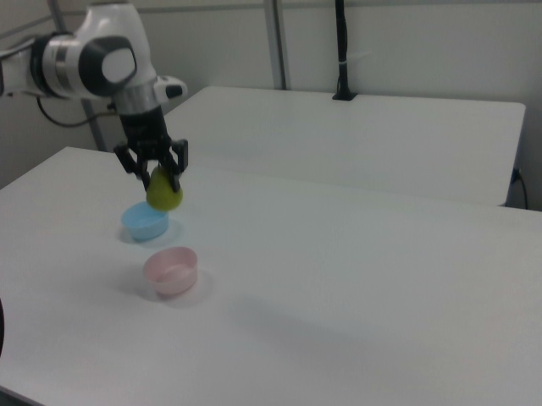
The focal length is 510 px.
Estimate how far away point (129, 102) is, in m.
0.870
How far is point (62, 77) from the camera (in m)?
0.766
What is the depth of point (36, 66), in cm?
77.9
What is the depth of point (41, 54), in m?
0.775
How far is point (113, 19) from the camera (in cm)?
79.5
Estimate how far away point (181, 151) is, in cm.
94.2
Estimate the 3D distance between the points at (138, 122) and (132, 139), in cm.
3.8
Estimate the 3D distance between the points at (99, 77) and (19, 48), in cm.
14.1
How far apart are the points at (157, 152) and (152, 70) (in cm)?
14.9
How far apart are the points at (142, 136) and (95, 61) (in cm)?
18.5
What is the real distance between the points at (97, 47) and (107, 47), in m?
0.014
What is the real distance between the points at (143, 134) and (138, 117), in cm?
3.1
